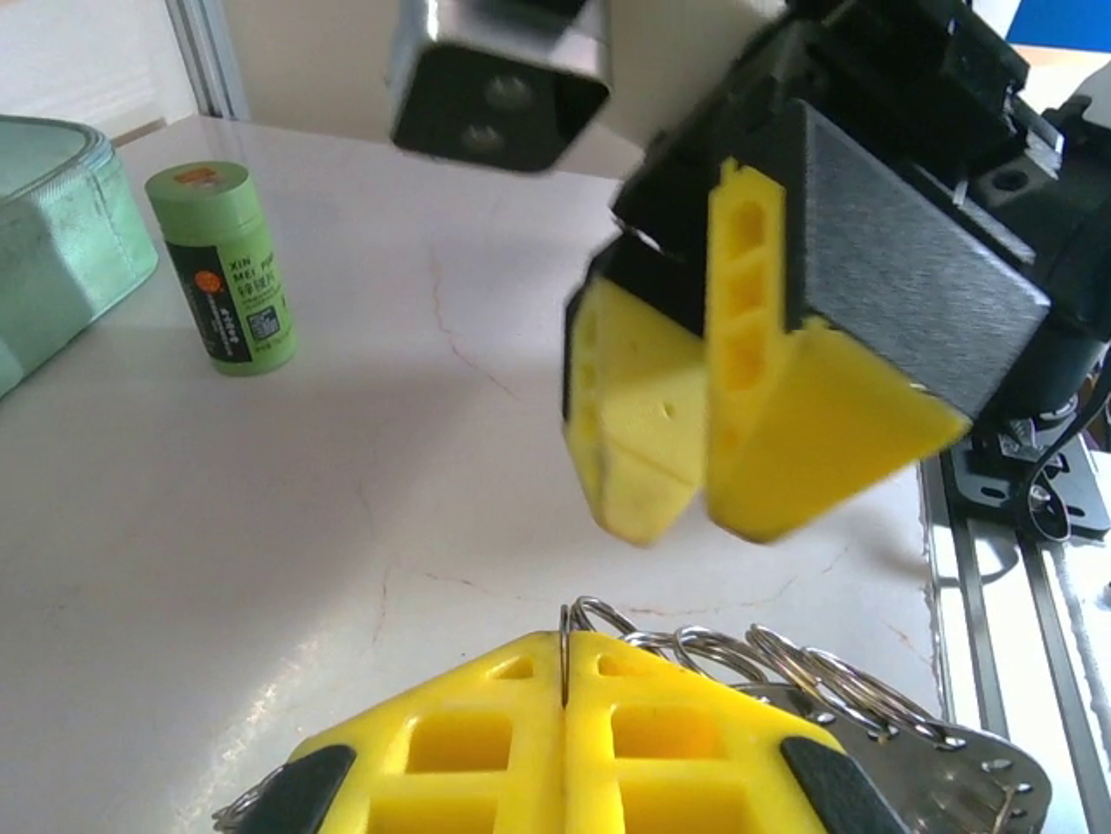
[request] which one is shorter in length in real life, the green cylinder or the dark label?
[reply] the dark label
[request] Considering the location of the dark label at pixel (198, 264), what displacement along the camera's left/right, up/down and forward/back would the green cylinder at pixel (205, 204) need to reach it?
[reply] 1.3 cm to the left; 2.5 cm down; 1.8 cm forward
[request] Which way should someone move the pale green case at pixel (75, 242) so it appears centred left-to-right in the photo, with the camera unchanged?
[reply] right
